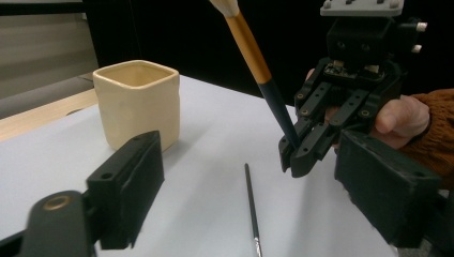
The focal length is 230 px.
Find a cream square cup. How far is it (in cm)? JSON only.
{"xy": [135, 104], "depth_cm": 25.8}
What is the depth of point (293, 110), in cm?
48.6
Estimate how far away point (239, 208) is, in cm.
26.6
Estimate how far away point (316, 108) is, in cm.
19.7
